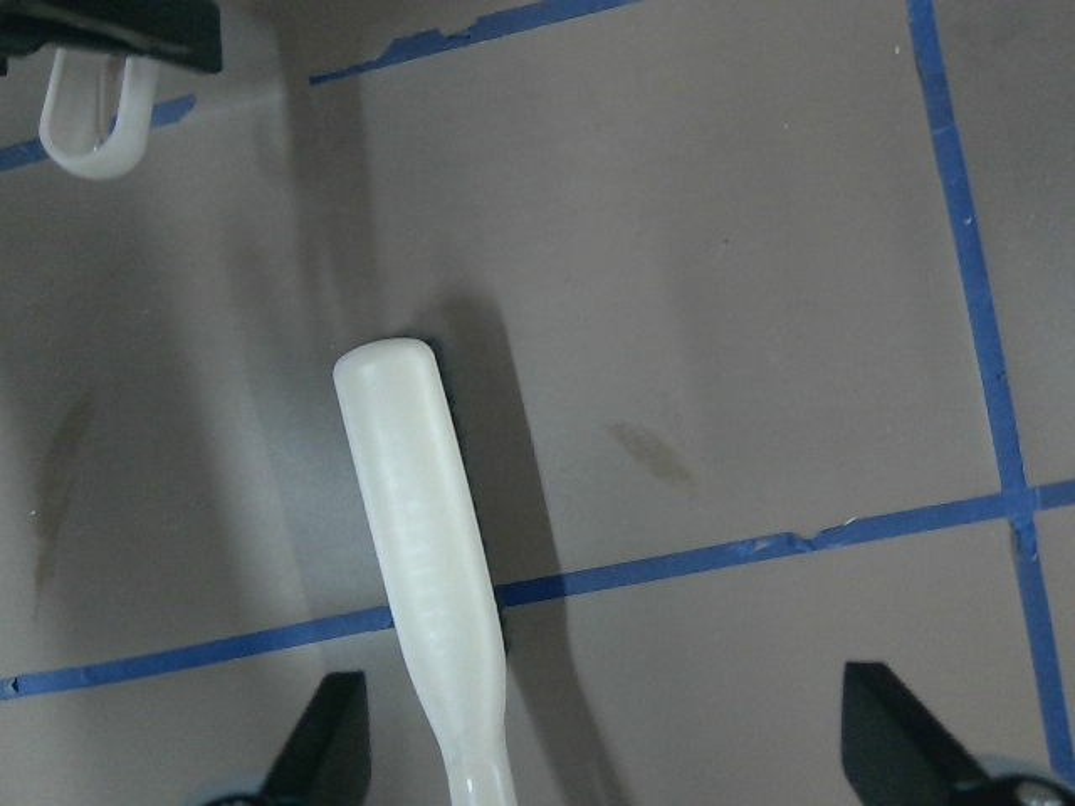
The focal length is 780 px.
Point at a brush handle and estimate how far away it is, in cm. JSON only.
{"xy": [400, 435], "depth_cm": 28.4}
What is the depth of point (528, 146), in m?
0.327
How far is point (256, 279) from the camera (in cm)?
33.9
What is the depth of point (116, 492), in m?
0.348
